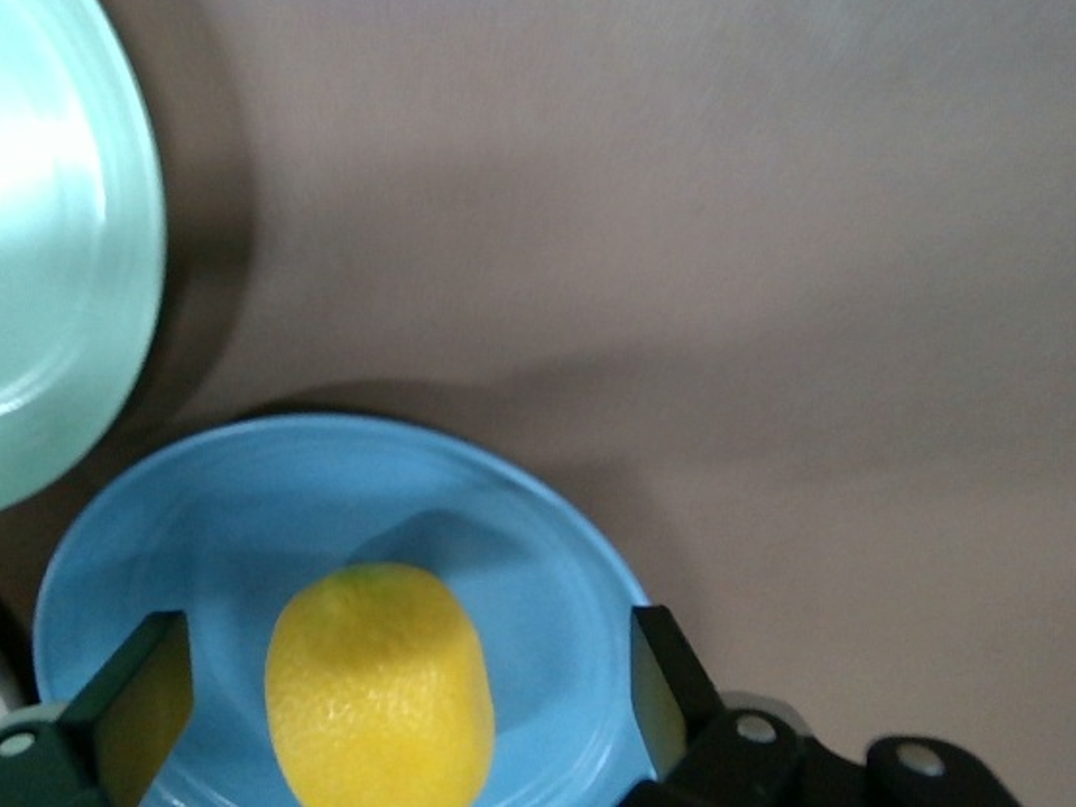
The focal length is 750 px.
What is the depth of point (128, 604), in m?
0.232
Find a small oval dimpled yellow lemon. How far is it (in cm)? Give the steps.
Location: (378, 689)
Edge pixels: (266, 685), (488, 685)
Apparent size = 488 − 266 = 222 px
Physical size ≈ 5.8 cm
Depth = focal length × physical size / apparent size = 750 × 5.8 / 222 = 19.6 cm
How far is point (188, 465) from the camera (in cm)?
21.1
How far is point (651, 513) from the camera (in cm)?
22.5
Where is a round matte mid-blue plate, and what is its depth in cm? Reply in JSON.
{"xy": [208, 519], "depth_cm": 22.5}
